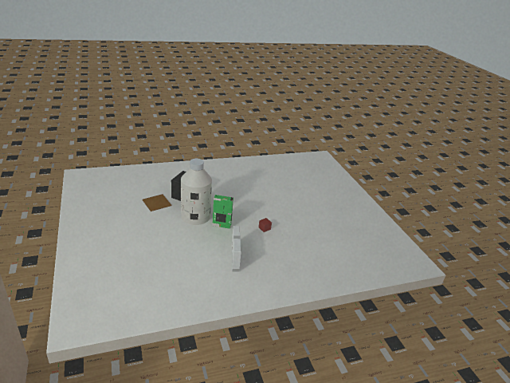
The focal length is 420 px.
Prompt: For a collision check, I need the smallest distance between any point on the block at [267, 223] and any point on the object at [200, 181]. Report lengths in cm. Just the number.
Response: 11.6

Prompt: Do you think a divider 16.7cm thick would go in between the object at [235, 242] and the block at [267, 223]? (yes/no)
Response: no

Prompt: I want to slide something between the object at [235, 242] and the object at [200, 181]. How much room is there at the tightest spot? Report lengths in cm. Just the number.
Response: 9.6

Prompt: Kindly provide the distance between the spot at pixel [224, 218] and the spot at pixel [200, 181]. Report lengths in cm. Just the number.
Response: 10.2

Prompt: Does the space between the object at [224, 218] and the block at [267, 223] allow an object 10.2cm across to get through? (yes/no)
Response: no

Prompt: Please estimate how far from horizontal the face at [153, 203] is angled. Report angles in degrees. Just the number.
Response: 0

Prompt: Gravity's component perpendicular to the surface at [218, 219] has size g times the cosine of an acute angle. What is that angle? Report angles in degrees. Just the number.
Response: 90

